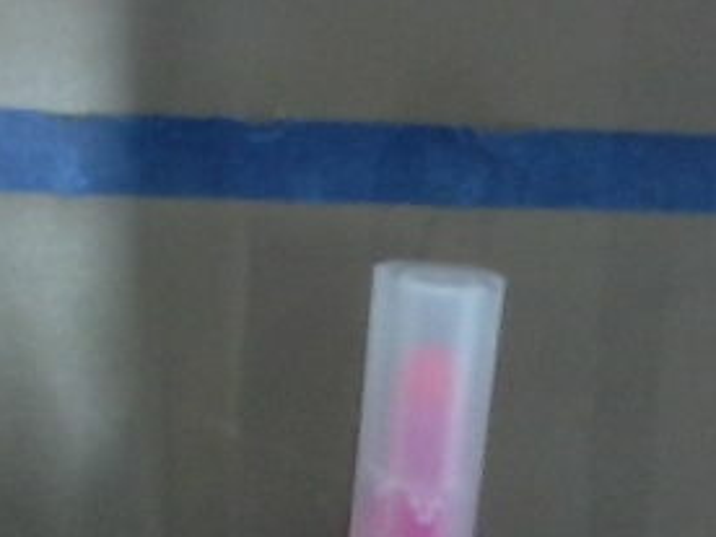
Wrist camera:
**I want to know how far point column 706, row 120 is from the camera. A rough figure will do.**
Roughly 15 cm

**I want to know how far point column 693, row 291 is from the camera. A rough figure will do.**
Roughly 16 cm

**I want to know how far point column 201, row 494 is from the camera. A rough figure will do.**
Roughly 16 cm

